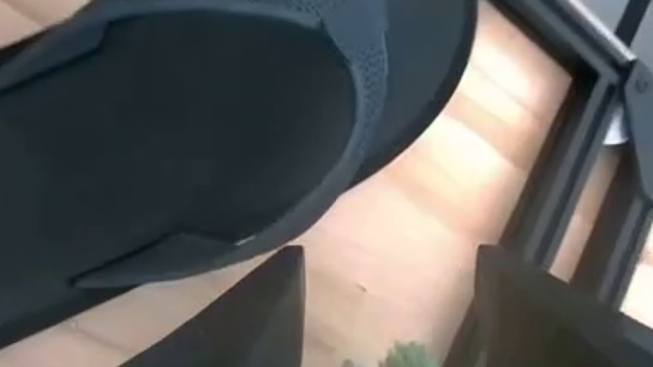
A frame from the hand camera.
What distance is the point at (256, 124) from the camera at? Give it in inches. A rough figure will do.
about 8in
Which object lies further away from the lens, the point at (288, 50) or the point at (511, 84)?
the point at (511, 84)
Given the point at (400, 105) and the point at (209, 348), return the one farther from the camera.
the point at (400, 105)
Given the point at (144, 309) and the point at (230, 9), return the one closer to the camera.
the point at (230, 9)
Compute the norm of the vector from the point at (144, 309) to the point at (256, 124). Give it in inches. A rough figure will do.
about 3in
